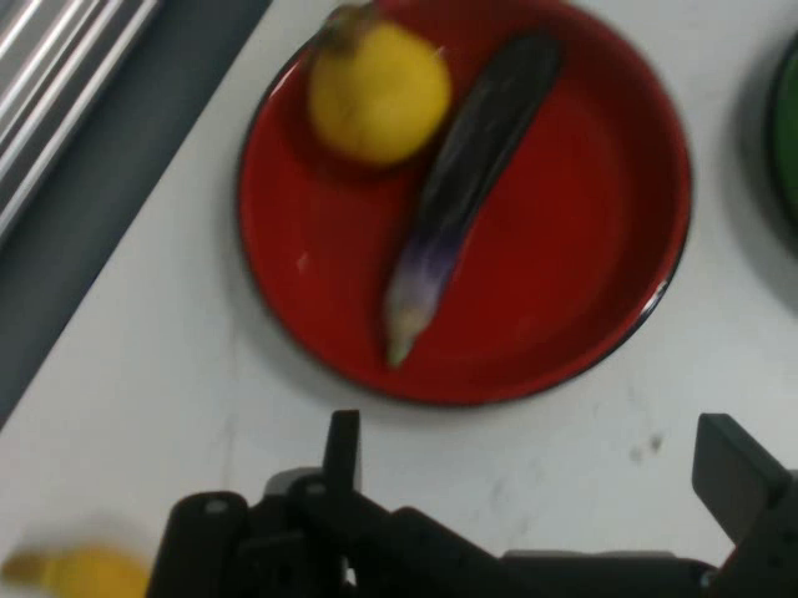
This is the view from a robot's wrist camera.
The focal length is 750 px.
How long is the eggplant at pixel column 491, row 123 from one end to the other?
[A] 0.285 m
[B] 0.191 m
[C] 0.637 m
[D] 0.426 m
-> B
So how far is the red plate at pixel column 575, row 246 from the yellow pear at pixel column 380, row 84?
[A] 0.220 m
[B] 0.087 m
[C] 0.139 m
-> C
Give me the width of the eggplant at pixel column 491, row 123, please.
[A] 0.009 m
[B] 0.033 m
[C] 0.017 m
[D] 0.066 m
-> B
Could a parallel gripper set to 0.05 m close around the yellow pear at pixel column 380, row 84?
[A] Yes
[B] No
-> B
